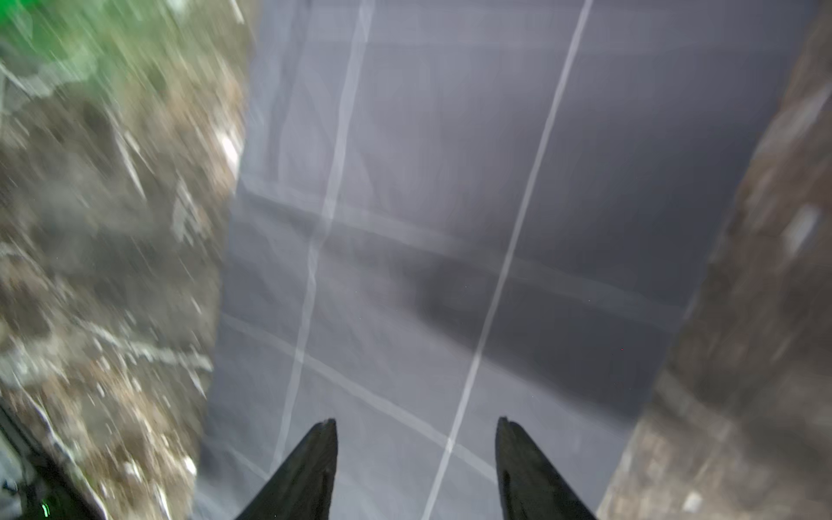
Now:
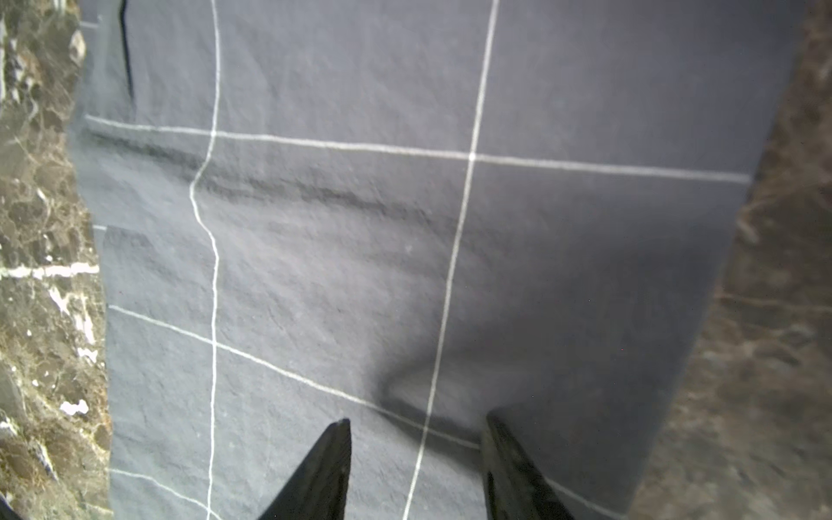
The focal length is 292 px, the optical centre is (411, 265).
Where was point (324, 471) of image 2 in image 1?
on the gripper
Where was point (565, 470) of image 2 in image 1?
out of view
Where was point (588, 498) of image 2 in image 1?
out of view
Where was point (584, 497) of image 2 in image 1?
out of view
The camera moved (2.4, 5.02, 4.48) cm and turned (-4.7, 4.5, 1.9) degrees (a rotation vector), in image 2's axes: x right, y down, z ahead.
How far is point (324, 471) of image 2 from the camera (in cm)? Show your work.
Same point in image 1: it moves with the camera, so can't triangulate
Depth ~ 7.0 cm
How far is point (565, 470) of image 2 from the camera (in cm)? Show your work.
Same point in image 1: out of view, so can't triangulate
Depth ~ 9.3 cm
